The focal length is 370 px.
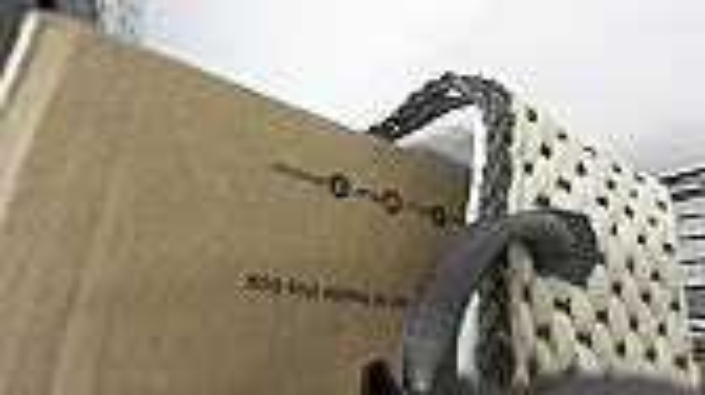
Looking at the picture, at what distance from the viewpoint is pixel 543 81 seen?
18.73 inches

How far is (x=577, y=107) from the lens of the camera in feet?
1.541

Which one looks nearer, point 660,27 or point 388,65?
point 660,27

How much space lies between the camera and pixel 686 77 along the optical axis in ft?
1.259

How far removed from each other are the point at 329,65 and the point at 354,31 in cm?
9.9

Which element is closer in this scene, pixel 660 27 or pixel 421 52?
pixel 660 27

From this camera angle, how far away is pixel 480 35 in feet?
1.603

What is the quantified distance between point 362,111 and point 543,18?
0.354 meters

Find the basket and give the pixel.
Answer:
(597,262)

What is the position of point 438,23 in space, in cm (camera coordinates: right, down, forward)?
(13.5, -24.9, 51.3)

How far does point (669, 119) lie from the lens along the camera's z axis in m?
0.417

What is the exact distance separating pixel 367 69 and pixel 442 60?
0.147m

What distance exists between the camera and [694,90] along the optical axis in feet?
1.266

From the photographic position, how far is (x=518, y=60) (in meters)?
0.479

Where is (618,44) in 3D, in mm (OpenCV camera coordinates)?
(304, -172, 400)

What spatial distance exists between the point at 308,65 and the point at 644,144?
22.06 inches

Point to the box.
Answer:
(186, 229)

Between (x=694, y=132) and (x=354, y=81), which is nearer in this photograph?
(x=694, y=132)

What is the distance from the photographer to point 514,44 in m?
0.468
